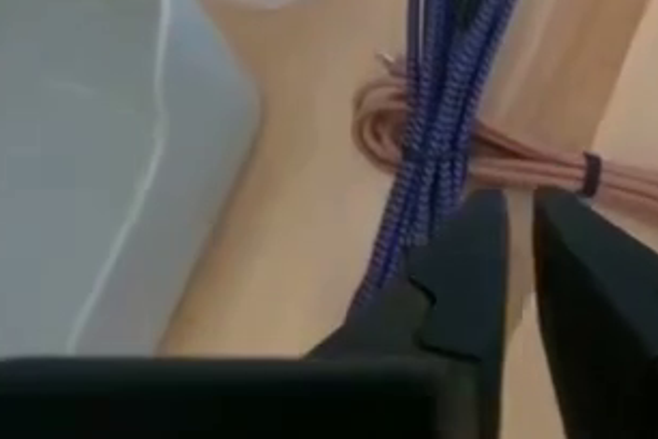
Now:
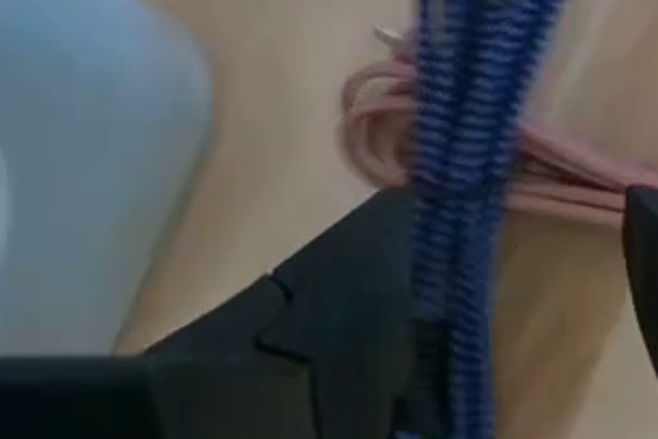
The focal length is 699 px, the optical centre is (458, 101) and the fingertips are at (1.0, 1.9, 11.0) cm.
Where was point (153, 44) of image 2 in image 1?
[230, 63]
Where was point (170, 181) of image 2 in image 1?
[232, 163]
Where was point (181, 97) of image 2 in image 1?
[241, 104]
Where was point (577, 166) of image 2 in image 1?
[517, 144]
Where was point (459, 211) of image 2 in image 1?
[435, 169]
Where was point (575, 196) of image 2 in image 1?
[516, 164]
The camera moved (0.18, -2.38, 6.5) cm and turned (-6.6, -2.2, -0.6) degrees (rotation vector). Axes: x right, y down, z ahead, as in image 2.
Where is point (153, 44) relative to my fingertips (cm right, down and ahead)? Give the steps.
Same point in image 1: (230, 63)
Lens distortion: small
Without the rotation = (230, 63) rotated by (6.6, 2.2, 0.6) degrees = (257, -20)
Parallax in x = 257 - 153 = 104 px
Pixels from centre = 257 - 458 = -201 px
Depth = (focal length × move right - pixels from centre × move ahead) / parallax = (699 × 0.18 - (-201) × 6.5) / 104 = (125.82 - (-1306.5)) / 104 = 1432.32 / 104 = 13.8 cm
Right of the camera = (x - centre x) × depth / focal length = (153 - 458) × 13.8 / 699 = -6.0 cm
Down from the camera = (y - centre y) × depth / focal length = (44 - 101) × 13.8 / 699 = -1.1 cm
Offset = (right, down, depth) - fingertips = (-6.0, -1.1, 13.8) - (1.0, 1.9, 11.0) = (-7.0, -3.0, 2.8) cm
Is that point where the fingertips would close? no
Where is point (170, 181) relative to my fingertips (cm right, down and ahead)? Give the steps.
Same point in image 1: (232, 163)
Lens distortion: small
Without the rotation = (232, 163) rotated by (6.6, 2.2, 0.6) degrees = (262, 80)
Parallax in y = 80 - 181 = -101 px
Pixels from centre = 80 - 101 = -21 px
Depth = (focal length × move down - pixels from centre × move ahead) / parallax = (699 × (-2.38) - (-21) × 6.5) / (-101) = (-1663.62 - (-136.5)) / (-101) = -1527.12 / (-101) = 15.1 cm
Right of the camera = (x - centre x) × depth / focal length = (170 - 458) × 15.1 / 699 = -6.2 cm
Down from the camera = (y - centre y) × depth / focal length = (181 - 101) × 15.1 / 699 = 1.7 cm
Offset = (right, down, depth) - fingertips = (-6.2, 1.7, 15.1) - (1.0, 1.9, 11.0) = (-7.2, -0.2, 4.1) cm
Is that point where the fingertips would close? no
